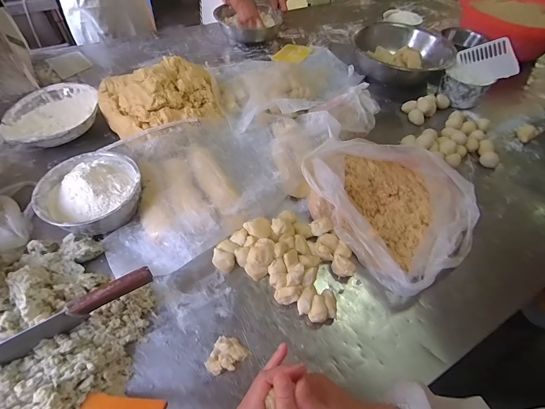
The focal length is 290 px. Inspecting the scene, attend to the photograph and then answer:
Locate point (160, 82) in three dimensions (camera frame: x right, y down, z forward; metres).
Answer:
(-0.274, -0.297, 0.698)

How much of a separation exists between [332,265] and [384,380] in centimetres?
20.5

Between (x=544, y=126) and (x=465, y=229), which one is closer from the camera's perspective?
(x=465, y=229)

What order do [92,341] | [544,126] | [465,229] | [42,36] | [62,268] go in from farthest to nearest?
[42,36]
[544,126]
[465,229]
[62,268]
[92,341]

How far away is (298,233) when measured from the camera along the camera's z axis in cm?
60.5

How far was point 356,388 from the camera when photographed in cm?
44.5

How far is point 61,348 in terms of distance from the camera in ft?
1.38

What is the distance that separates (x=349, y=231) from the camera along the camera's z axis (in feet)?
1.95

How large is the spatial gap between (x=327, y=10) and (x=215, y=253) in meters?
1.38

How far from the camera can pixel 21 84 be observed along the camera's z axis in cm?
73.8

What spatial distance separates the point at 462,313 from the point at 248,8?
1210mm

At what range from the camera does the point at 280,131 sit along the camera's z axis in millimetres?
775

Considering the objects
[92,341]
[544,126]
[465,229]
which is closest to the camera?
[92,341]

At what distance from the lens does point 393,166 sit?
2.274 feet

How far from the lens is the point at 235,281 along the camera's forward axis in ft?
1.80

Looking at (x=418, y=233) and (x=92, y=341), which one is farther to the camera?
(x=418, y=233)

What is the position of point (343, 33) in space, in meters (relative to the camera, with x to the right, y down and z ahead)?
(0.305, -0.737, 1.236)

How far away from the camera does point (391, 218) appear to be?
61.6 centimetres

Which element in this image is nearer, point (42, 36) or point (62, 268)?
point (62, 268)

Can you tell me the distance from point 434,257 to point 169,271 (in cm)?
50.8

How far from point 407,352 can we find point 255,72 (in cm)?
85.8

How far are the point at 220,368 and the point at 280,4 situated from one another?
129.2cm

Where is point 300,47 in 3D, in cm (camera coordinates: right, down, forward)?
(11.1, -61.1, 111.6)
